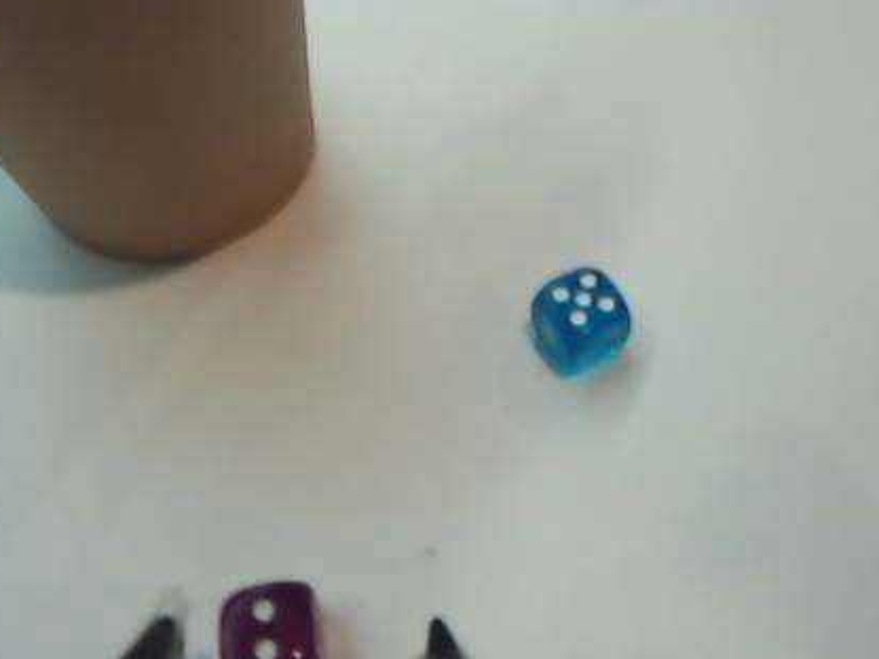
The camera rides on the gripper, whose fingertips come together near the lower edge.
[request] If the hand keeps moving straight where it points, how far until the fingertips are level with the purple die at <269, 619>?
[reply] about 0.019 meters
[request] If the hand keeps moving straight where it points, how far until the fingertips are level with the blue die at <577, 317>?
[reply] about 0.055 meters
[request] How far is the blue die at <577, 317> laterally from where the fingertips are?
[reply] 0.036 meters to the right
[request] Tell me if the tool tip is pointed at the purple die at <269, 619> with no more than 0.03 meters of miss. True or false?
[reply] true
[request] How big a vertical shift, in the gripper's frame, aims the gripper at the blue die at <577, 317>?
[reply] 0.005 meters up
